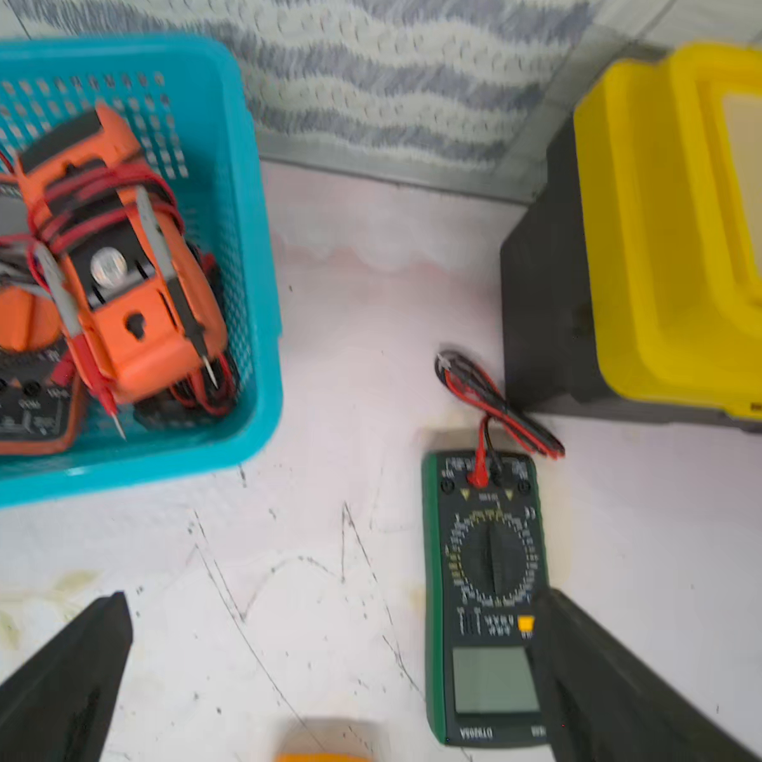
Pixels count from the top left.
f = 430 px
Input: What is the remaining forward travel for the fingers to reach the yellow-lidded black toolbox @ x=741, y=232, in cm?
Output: 12.4 cm
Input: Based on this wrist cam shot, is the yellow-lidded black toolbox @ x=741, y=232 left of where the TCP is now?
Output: no
